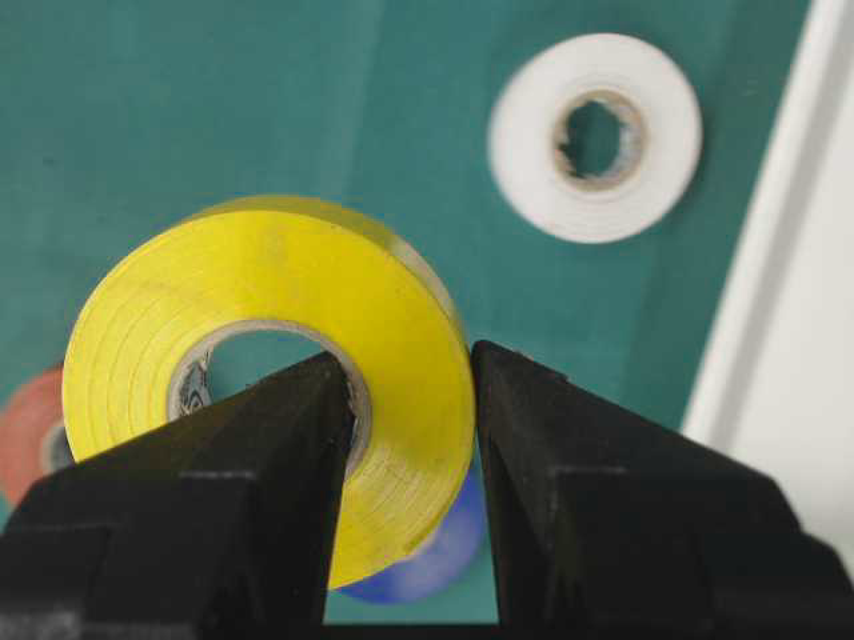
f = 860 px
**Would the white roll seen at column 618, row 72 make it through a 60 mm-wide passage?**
Nope

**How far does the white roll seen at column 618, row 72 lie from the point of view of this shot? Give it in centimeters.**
31.2 cm

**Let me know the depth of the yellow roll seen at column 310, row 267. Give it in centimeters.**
13.6 cm

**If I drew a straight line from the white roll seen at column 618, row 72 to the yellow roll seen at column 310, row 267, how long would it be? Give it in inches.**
8.4 in

